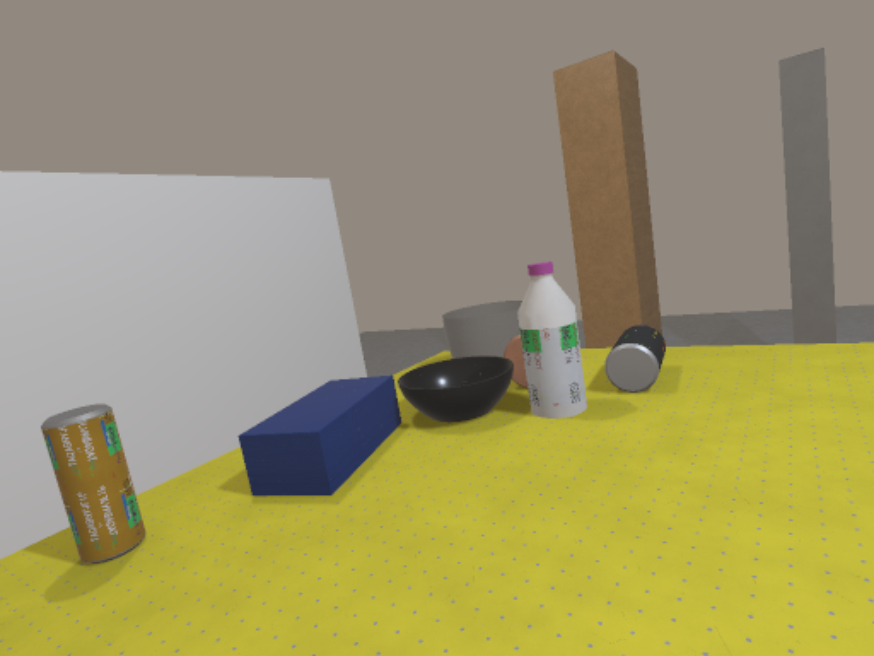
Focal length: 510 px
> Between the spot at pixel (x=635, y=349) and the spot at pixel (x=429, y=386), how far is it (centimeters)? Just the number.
29.0
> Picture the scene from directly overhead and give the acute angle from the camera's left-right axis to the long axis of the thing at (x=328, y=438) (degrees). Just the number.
73
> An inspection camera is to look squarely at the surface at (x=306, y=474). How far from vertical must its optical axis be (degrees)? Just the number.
90
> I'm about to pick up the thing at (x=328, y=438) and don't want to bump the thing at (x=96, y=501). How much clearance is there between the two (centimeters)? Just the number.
9.9
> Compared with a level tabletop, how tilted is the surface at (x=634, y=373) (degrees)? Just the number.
90
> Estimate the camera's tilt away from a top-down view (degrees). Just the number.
81
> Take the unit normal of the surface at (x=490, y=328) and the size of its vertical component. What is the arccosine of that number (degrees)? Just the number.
88
